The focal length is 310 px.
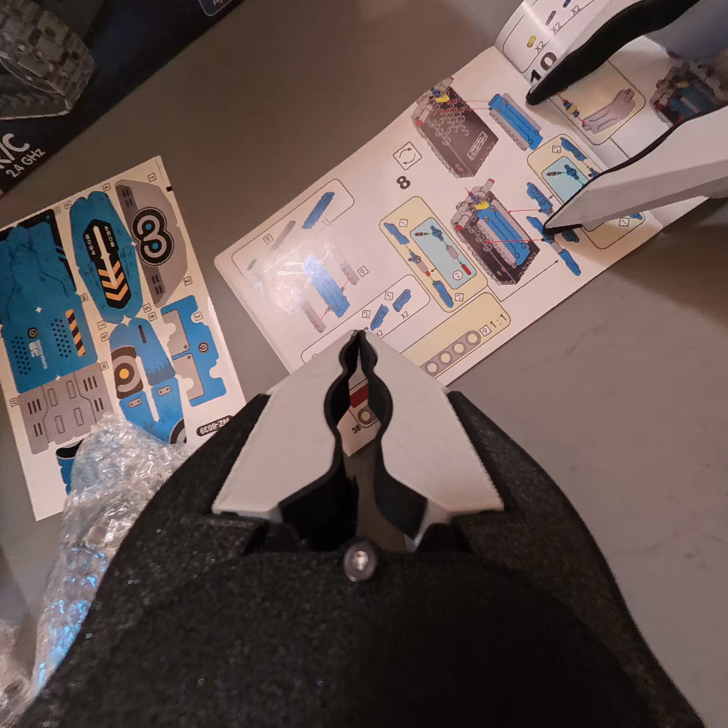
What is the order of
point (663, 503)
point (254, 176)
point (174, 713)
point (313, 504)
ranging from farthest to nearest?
point (254, 176), point (663, 503), point (313, 504), point (174, 713)

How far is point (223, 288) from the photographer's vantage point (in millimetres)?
166

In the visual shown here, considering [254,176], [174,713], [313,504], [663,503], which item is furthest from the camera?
[254,176]

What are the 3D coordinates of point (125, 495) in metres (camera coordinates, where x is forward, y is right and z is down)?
(0.128, -0.100, 0.055)

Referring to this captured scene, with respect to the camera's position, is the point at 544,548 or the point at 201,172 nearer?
the point at 544,548

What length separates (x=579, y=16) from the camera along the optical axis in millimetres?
144

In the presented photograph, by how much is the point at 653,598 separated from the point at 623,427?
0.246 ft

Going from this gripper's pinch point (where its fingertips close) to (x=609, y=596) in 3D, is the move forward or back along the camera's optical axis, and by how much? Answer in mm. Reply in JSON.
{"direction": "back", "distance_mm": 102}

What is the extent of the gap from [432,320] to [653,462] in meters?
0.119

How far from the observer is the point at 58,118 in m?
0.167

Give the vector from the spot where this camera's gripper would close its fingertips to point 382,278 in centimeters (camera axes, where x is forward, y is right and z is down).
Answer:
(0.0, 0.9, -2.8)

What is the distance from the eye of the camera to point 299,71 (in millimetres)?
170

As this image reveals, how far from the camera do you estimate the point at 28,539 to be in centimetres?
16.5

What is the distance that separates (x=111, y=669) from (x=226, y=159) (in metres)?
0.207

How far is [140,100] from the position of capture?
0.178 m

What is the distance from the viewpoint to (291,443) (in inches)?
3.07

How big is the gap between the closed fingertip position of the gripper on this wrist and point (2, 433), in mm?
211

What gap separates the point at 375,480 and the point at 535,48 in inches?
8.42

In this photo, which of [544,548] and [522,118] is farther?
[522,118]

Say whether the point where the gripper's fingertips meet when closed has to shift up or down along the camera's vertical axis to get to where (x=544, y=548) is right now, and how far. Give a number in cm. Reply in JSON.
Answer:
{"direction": "down", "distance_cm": 4.9}

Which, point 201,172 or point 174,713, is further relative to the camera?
point 201,172

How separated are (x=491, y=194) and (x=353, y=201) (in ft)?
0.229

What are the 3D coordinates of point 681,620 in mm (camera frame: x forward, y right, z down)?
(133, 139, 112)

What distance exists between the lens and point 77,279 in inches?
6.85

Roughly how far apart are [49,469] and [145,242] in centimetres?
13.6

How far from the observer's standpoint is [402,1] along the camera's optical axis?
0.167 metres

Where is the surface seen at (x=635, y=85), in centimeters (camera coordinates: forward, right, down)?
(14.0, 12.5, -12.8)
